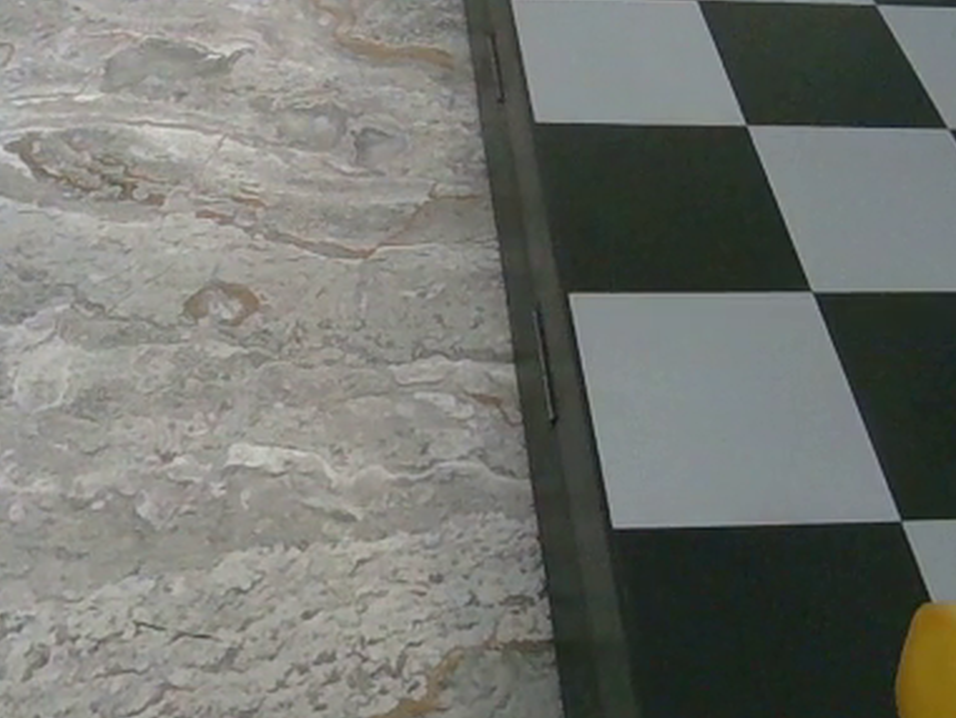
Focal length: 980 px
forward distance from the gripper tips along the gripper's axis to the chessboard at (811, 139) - 0.105 m.
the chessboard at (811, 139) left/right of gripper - Right.
